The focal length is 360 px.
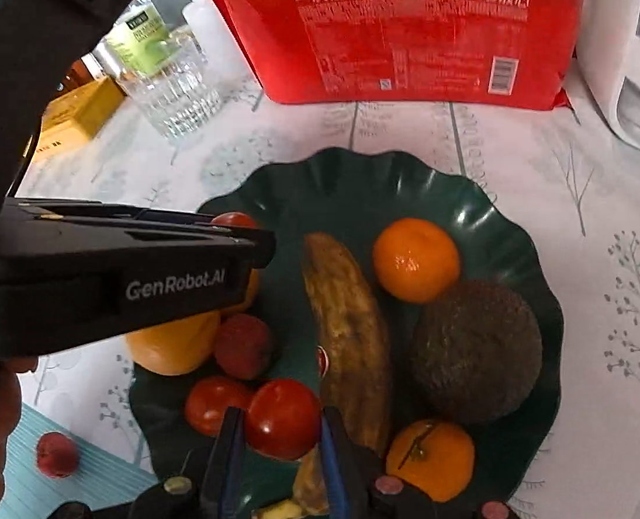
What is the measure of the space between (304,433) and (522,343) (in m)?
0.089

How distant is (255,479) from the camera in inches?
6.09

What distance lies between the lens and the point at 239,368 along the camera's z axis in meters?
0.168

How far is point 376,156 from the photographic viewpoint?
0.741 ft

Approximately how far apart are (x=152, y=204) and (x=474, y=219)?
9.95 inches

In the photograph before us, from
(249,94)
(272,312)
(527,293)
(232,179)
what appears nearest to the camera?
(527,293)

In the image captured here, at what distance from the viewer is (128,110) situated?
40.5 cm

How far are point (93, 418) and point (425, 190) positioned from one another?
0.270 m

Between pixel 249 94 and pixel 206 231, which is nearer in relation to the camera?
pixel 206 231

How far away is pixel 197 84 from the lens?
1.035 ft

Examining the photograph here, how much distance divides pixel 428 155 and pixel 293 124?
4.72 inches

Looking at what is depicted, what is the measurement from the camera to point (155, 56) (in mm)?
370

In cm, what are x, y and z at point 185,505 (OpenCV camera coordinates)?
(-2.9, 5.4, 6.1)

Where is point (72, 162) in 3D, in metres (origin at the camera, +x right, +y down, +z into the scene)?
(-0.318, -0.146, 0.380)

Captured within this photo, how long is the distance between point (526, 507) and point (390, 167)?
0.213m

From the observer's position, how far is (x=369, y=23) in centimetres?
21.9

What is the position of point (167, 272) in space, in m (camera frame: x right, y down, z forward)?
(-0.033, 0.002, 0.072)

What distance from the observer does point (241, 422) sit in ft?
0.340

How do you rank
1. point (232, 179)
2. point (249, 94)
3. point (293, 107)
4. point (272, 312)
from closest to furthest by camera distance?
point (272, 312) < point (232, 179) < point (293, 107) < point (249, 94)

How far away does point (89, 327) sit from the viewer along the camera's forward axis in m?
0.055

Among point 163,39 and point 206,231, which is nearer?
point 206,231

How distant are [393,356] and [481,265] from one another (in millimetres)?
72

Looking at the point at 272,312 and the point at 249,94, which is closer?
the point at 272,312
